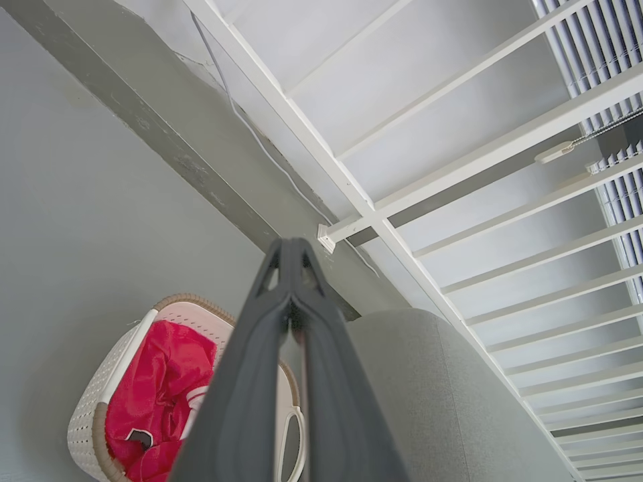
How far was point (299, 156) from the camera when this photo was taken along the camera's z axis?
1033 mm

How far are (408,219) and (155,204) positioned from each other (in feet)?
2.678

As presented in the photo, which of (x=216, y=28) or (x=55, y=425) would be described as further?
(x=216, y=28)

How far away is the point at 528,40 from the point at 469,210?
0.563m

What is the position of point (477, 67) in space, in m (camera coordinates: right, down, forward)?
(0.305, -0.341, 0.662)

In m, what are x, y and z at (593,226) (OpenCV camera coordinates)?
(0.811, -0.044, 1.055)

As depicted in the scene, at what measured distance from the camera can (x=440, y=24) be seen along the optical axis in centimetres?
82.8

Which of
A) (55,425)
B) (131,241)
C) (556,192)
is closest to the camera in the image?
(55,425)

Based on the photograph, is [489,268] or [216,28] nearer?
[216,28]

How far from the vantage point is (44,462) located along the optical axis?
1.081ft

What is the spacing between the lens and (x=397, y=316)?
0.731 m

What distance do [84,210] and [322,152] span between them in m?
0.519

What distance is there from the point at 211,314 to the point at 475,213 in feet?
3.130

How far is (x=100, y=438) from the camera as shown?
283 millimetres

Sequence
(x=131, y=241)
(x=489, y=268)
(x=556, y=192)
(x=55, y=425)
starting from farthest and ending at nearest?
(x=489, y=268) > (x=556, y=192) > (x=131, y=241) > (x=55, y=425)

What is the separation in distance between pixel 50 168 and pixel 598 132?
1.160 metres

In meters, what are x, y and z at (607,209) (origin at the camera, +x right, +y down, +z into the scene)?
(0.731, -0.080, 0.902)

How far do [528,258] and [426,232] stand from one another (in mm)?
300

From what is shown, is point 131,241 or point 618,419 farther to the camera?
point 618,419

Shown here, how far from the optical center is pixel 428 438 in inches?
21.10

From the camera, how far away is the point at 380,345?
2.277 ft

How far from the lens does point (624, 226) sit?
0.890 m

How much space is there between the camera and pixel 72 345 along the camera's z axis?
402 mm
